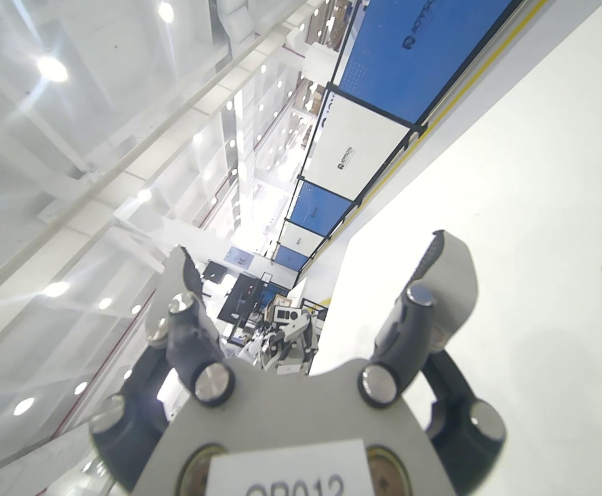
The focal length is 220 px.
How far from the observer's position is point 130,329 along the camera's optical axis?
14.650ft

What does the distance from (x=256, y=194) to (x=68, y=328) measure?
4.068m

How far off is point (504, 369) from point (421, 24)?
6.477ft

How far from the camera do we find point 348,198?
3.032 metres

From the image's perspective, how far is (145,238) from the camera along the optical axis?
361.0 cm

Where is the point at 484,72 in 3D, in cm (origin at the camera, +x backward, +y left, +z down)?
(-126.9, -125.8, -120.1)

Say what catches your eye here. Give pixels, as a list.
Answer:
- white label [286,467]

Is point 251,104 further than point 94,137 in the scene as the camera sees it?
Yes

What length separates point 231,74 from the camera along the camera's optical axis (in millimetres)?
3939

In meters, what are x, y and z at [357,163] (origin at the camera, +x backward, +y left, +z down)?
(-2.483, -0.693, -1.039)

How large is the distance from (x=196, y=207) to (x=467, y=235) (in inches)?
198.41

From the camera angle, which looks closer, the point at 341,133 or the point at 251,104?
the point at 341,133

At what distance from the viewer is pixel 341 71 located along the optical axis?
167.7cm

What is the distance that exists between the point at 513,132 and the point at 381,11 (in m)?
1.728

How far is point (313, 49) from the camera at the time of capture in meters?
4.626

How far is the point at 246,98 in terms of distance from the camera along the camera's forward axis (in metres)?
4.414

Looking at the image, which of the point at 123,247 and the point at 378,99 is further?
the point at 123,247

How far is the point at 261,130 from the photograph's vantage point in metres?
5.204
